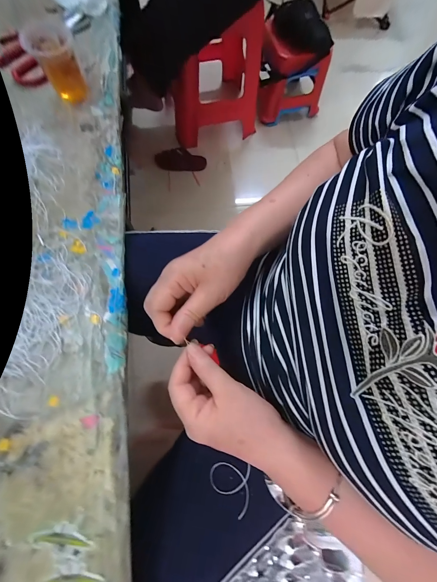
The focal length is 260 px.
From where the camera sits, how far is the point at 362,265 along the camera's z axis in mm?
174

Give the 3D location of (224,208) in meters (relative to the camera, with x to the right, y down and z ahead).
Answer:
(0.025, -0.364, 1.128)

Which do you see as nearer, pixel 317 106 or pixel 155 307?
pixel 155 307

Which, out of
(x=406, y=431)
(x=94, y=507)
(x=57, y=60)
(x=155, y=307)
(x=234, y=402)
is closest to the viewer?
(x=406, y=431)

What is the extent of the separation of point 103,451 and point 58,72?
1.704 ft

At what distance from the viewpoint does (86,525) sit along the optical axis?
0.263 metres

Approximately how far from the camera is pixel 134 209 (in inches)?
42.07

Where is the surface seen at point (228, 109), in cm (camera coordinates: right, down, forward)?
(4.4, -77.9, 109.5)

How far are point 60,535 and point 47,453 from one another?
0.078 m

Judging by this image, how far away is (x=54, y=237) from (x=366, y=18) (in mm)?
1916

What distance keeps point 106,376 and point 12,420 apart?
0.108 meters

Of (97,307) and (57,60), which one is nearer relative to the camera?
(97,307)

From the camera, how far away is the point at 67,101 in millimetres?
402

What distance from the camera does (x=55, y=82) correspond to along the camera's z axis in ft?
1.260

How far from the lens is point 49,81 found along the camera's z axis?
1.282 feet

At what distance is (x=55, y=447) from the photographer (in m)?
0.281

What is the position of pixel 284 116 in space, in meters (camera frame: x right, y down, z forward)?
(0.311, -0.828, 1.208)

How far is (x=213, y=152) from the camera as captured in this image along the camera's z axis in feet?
3.665

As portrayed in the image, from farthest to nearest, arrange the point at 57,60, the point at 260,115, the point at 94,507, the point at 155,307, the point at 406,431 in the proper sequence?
1. the point at 260,115
2. the point at 57,60
3. the point at 94,507
4. the point at 155,307
5. the point at 406,431

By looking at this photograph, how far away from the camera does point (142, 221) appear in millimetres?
1085

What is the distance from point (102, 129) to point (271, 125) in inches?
42.48

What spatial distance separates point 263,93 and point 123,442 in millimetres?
1292
